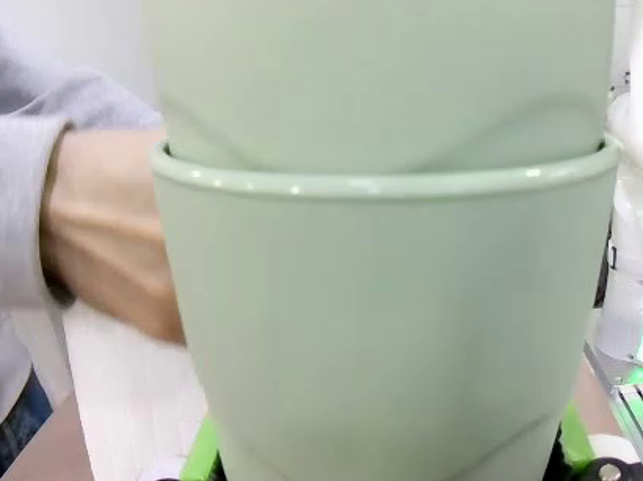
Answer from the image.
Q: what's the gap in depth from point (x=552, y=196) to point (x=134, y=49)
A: 271.8 cm, approximately.
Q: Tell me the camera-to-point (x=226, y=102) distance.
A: Estimated at 6.6 cm.
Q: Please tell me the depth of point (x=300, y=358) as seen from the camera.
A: Around 7.4 cm.
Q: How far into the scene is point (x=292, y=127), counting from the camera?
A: Looks like 6.4 cm.
